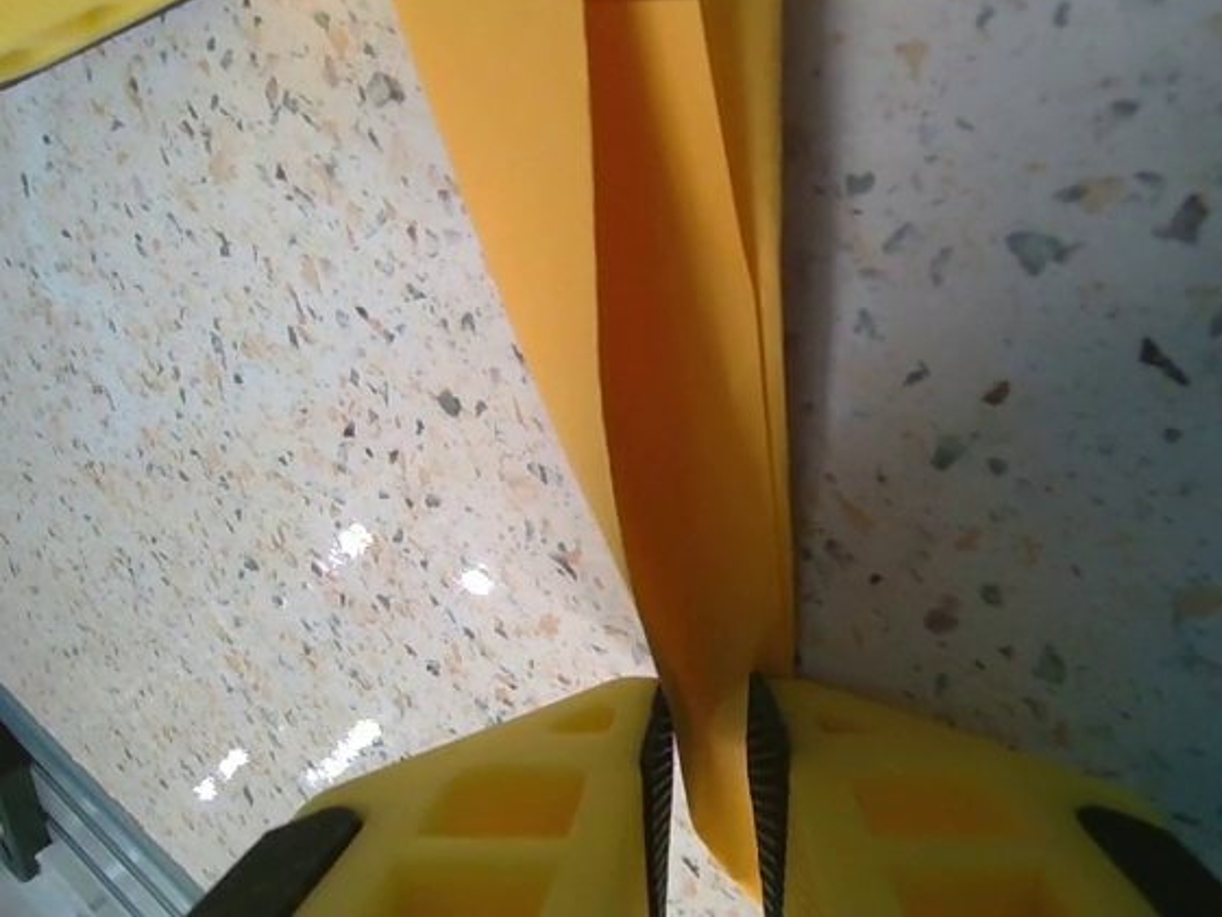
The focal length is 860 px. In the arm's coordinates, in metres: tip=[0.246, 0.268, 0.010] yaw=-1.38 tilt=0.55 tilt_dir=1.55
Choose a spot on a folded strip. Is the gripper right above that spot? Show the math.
Folded strip: at (654, 308)
Going straight down, the gripper lands at: (712, 719)
Error right in the picture: about -0.004 m
Error up in the picture: about 0.046 m
Picture right, in the arm's axes = (cos(yaw), sin(yaw)) = (cos(-1.38), sin(-1.38)) = (0.190, -0.982)
Picture up, in the arm's axes = (-sin(yaw), cos(yaw)) = (0.982, 0.190)
Move = error right * picture right + error up * picture up = -0.004 * (0.190, -0.982) + 0.046 * (0.982, 0.190) = (0.044, 0.013) m
New position = tip + move = (0.246, 0.268) + (0.044, 0.013) = (0.290, 0.281) m
Length of the move = sqrt(0.044^2 + 0.013^2) = 0.046 m
Lined up (within 0.02 m)? 0.046 >= 0.02, so no
